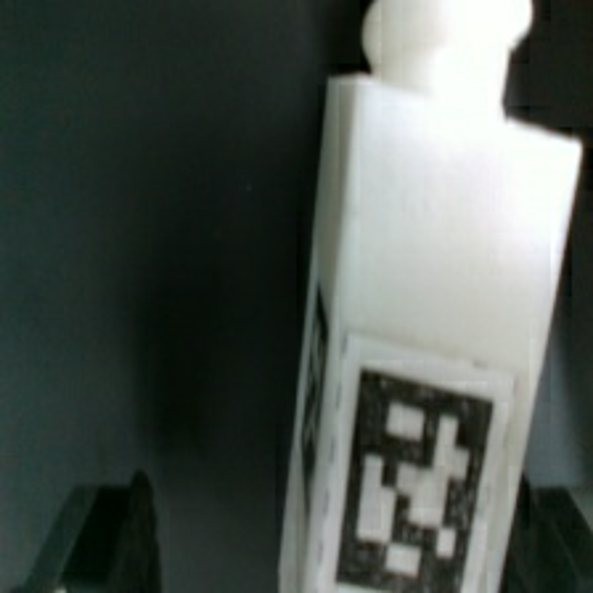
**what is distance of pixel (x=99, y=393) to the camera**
Pixel (x=99, y=393) sits about 8.6 centimetres away.

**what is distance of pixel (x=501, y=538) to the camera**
Pixel (x=501, y=538) sits about 6.4 centimetres away.

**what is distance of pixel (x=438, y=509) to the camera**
Pixel (x=438, y=509) sits about 6.3 centimetres away.

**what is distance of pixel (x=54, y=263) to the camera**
Pixel (x=54, y=263) sits about 8.2 centimetres away.

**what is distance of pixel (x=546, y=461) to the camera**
Pixel (x=546, y=461) sits about 9.4 centimetres away.

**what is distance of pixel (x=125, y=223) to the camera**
Pixel (x=125, y=223) sits about 8.1 centimetres away.

